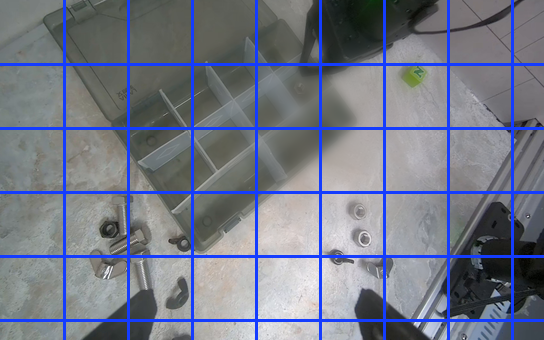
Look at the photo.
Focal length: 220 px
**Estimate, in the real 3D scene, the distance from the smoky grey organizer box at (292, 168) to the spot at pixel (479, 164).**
395 mm.

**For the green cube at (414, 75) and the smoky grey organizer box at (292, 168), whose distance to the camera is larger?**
The green cube.

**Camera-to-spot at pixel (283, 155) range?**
363 mm.

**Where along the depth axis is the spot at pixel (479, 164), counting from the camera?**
463 mm.

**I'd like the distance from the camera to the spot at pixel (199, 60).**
357 mm.

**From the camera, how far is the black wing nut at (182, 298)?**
283 mm.

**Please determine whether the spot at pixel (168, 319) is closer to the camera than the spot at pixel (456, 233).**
Yep.

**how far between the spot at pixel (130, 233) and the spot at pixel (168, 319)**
121 mm.

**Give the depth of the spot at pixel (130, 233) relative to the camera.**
286 mm.

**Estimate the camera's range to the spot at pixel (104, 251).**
276 mm.

